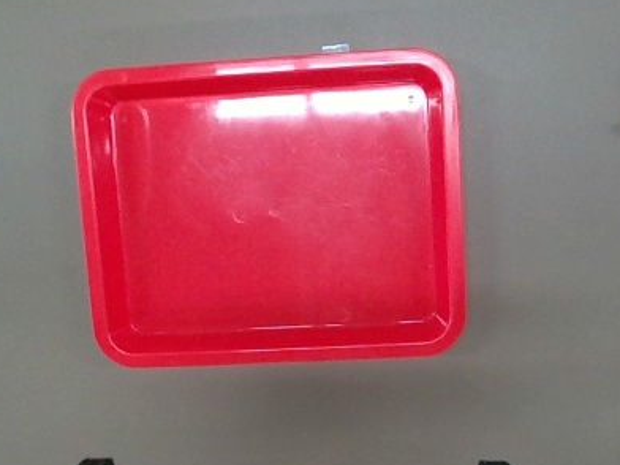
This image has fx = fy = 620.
- Locate the red tray with one point. It may not be in the frame, in which case answer can't see it.
- [105, 331]
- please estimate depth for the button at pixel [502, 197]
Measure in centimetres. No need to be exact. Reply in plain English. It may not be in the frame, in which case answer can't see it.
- can't see it
- Is the point at [502, 117] less than 30 cm out from the lens? (yes/no)
- No
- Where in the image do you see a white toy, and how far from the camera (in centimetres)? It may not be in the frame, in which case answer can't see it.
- can't see it
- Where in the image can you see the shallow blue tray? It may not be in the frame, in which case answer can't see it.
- can't see it
- So how far away from us is the point at [92, 331] in this picture (centimetres)? No need to be exact. Reply in plain English.
- Looks like 60 cm.
